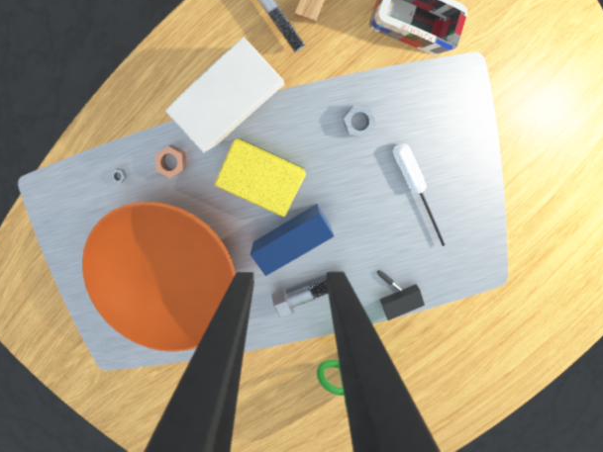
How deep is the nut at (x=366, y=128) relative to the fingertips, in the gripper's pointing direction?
Roughly 11.5 inches.
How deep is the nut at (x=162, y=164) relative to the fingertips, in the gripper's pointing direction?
Roughly 11.8 inches.
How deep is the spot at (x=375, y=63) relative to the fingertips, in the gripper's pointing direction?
Roughly 12.2 inches.
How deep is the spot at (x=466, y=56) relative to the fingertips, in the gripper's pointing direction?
Roughly 12.1 inches.
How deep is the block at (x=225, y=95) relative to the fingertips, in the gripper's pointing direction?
Roughly 9.1 inches.
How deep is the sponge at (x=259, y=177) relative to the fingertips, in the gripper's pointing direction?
Roughly 11.1 inches.
